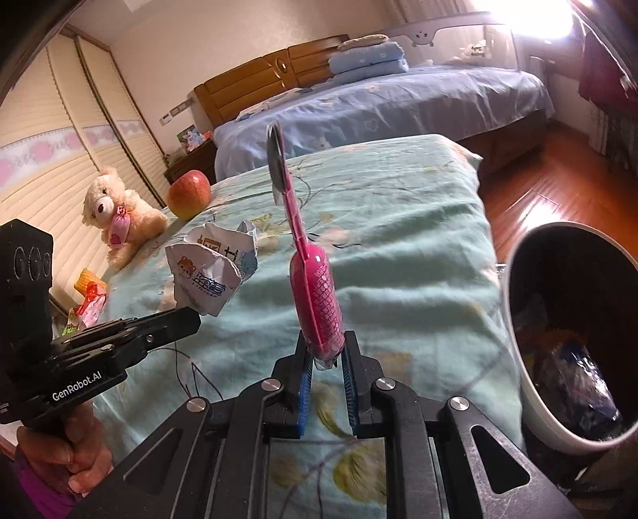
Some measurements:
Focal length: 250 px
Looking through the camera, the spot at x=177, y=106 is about 165.9cm away.
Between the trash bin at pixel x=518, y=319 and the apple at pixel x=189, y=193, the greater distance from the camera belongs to the apple.
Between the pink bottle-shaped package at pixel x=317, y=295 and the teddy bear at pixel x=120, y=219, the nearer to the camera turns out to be the pink bottle-shaped package.
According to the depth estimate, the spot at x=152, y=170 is 149.7cm from the camera.
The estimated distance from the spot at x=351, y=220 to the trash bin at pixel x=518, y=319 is 21.2cm.
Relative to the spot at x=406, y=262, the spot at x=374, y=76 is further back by 107.3cm.
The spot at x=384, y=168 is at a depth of 26.4cm.
